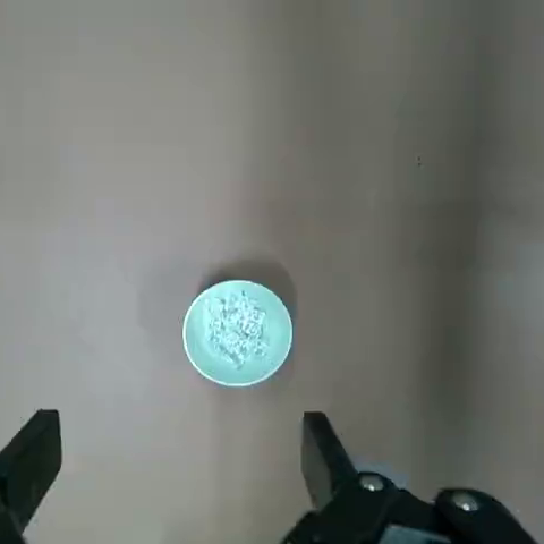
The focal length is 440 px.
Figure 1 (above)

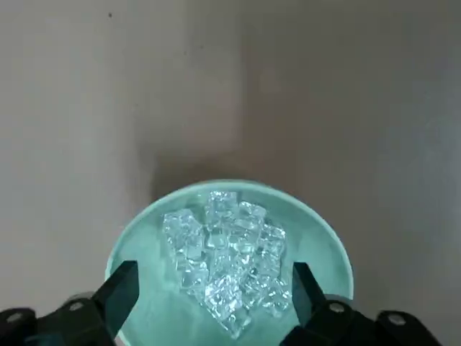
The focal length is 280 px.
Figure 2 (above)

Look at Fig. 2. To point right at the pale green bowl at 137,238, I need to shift 1.8 inches to the left and 0.5 inches up.
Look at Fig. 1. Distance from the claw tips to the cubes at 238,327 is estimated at 16.7 inches.
